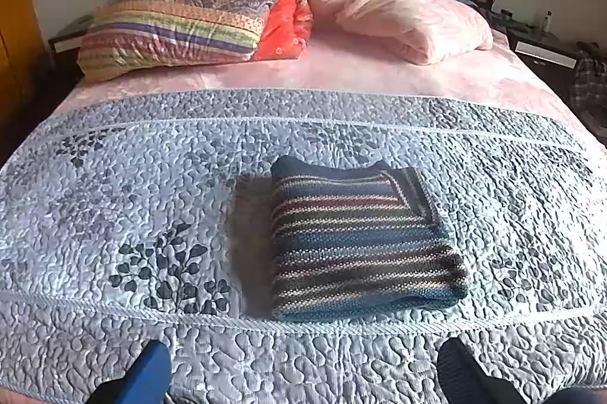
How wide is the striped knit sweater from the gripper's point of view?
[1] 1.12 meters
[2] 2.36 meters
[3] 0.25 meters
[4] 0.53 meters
[3] 0.25 meters
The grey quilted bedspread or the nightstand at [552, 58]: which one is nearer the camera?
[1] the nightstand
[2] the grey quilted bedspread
[2] the grey quilted bedspread
